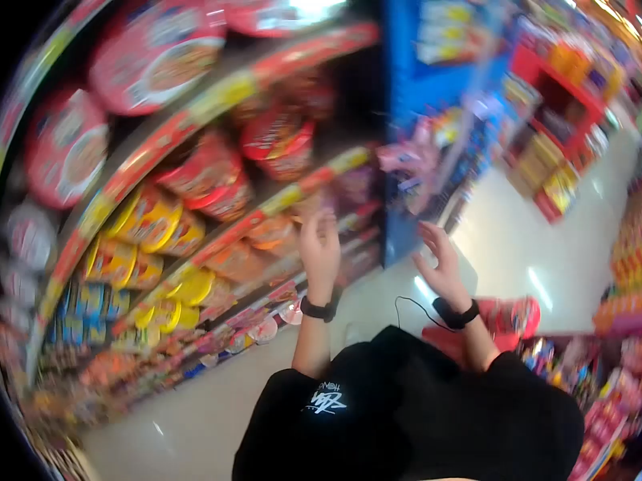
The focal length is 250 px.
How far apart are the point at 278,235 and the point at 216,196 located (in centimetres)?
25.0

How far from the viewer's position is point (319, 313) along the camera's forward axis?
0.391 meters

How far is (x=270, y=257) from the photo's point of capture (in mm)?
713

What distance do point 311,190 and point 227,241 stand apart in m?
0.215

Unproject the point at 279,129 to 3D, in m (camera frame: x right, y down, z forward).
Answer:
(-0.079, -0.199, 0.411)

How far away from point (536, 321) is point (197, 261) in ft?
3.308

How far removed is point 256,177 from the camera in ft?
1.772

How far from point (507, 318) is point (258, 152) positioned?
2.952 ft

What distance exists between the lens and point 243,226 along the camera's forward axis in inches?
19.90

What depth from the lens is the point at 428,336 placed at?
1333 mm

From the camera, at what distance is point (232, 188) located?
0.412 metres

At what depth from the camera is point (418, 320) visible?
4.253 ft

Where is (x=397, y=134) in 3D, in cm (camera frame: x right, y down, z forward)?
(14.0, -20.1, 42.1)

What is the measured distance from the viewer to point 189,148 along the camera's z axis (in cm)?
28.8

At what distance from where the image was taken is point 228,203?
1.412 ft

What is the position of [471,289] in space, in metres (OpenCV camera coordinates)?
(0.893, 0.294, 1.263)
